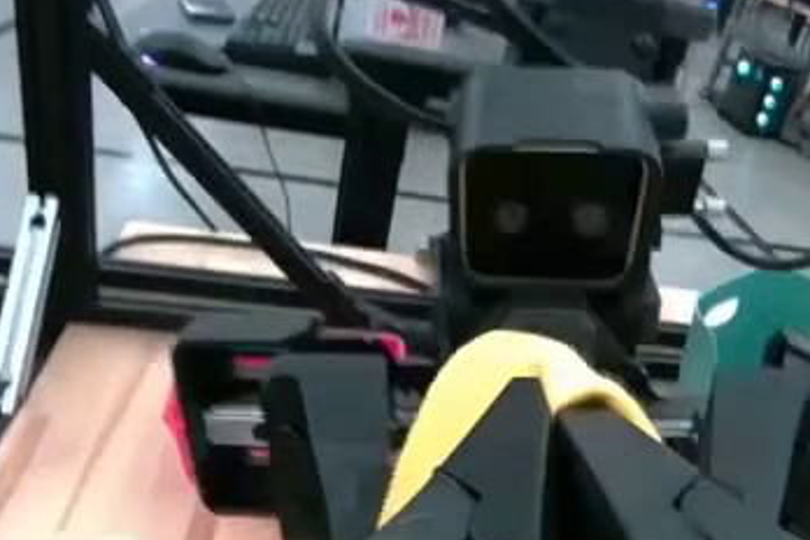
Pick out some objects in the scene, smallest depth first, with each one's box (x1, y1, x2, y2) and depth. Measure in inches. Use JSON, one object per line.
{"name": "black computer mouse", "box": [133, 30, 228, 74], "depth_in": 38.8}
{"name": "black computer tower", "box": [715, 49, 808, 140], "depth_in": 197.8}

